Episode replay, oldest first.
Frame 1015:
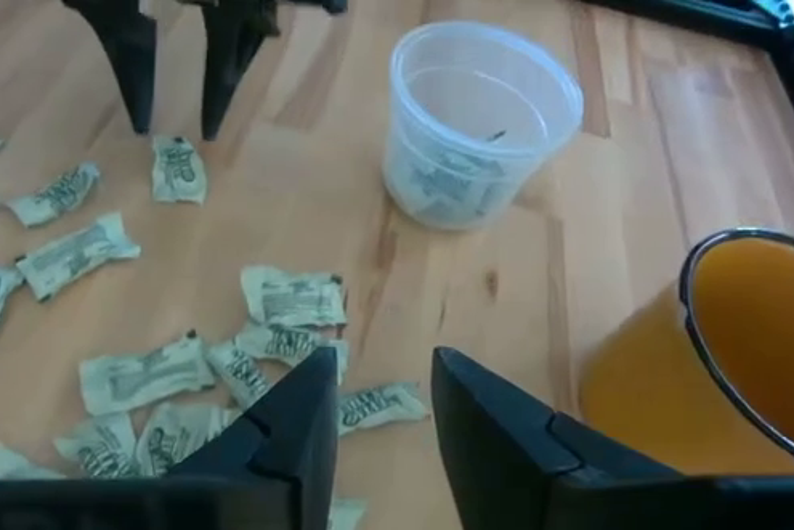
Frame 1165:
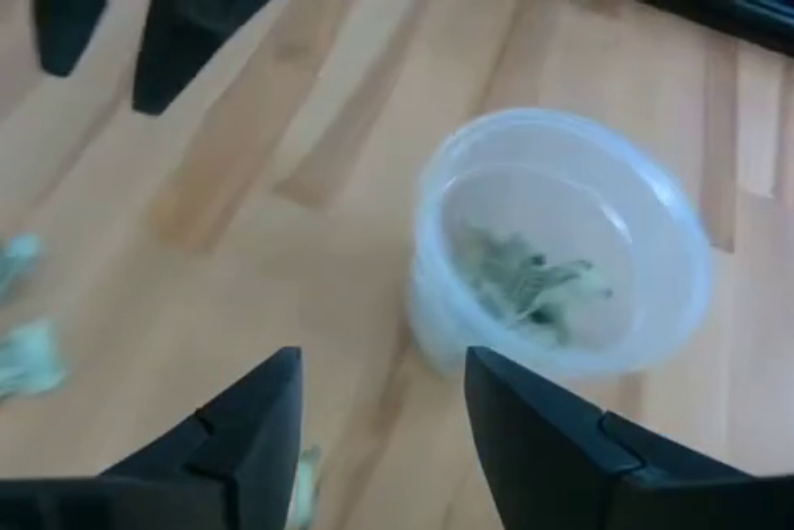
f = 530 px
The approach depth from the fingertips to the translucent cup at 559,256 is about 138 millimetres.
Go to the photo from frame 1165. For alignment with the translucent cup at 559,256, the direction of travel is right.
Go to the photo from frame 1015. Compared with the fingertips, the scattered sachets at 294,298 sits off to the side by 38 millimetres left.
